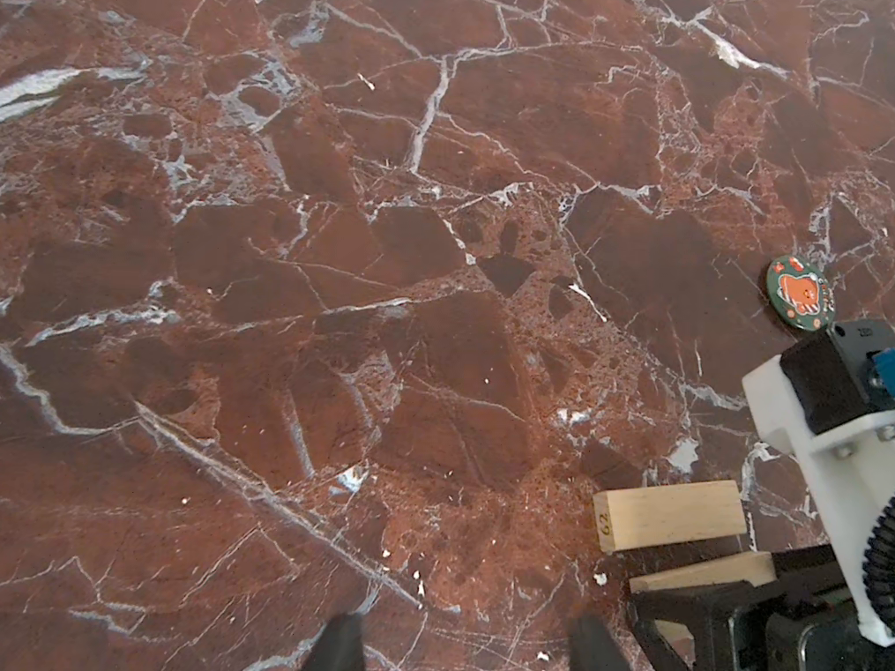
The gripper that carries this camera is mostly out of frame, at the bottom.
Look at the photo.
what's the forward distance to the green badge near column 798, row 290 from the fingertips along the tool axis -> 27.5 centimeters ahead.
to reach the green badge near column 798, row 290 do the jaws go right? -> yes
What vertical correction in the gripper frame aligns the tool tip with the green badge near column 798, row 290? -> It's 6.7 centimeters down in the gripper's frame.
